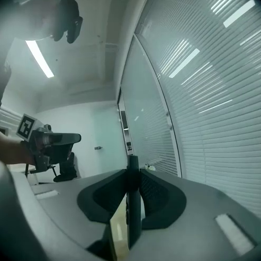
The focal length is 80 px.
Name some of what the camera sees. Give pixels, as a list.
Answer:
- thin black remote control (133,203)

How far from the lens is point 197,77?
26.7 centimetres

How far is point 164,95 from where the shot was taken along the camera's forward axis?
1.659ft

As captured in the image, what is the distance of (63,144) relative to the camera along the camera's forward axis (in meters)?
0.184

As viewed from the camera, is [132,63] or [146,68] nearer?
[146,68]

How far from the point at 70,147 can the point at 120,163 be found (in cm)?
224.9

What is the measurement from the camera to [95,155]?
2155mm

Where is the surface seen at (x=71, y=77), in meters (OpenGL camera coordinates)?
(-1.994, 1.755, -2.052)

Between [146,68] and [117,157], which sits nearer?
[146,68]

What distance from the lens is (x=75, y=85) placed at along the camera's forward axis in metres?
2.391

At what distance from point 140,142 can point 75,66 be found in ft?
9.155

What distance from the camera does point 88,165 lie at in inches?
81.49

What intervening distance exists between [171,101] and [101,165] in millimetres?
2321

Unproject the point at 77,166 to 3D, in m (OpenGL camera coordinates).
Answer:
(-1.568, -1.041, -1.995)

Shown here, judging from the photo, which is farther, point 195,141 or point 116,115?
point 116,115

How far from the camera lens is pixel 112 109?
2.494 m

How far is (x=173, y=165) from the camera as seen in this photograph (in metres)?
0.529

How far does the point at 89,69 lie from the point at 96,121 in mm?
1681
